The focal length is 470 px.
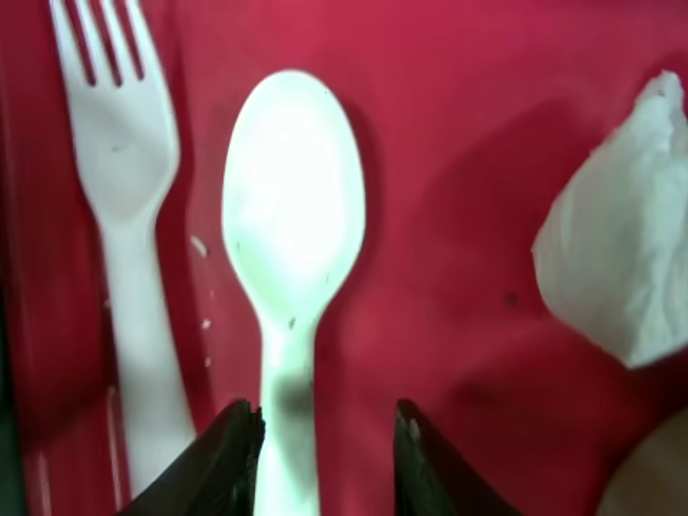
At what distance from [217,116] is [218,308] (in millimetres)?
48

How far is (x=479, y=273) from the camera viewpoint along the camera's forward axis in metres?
0.117

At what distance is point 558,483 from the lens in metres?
0.123

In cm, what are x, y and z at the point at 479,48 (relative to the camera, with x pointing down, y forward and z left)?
(-5.0, 11.2, -3.2)

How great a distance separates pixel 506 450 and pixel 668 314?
5.8 cm

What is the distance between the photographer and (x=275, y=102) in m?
0.106

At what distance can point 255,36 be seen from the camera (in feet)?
0.366

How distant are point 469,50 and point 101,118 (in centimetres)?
9.0

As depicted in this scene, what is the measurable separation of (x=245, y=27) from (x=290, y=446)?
10.2cm

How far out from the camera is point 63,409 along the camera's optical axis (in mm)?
110

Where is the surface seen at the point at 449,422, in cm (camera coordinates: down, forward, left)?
(4.3, 12.1, -2.7)

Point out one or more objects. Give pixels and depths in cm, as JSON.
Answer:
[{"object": "red tray", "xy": [470, 86], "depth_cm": 11.3}, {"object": "white tissue wad", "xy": [657, 245], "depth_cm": 8.2}, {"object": "white fork", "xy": [126, 158], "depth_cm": 11.0}]

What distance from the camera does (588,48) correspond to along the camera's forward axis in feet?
0.368

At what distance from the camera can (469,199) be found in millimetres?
116

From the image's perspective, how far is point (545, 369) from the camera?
0.120 metres
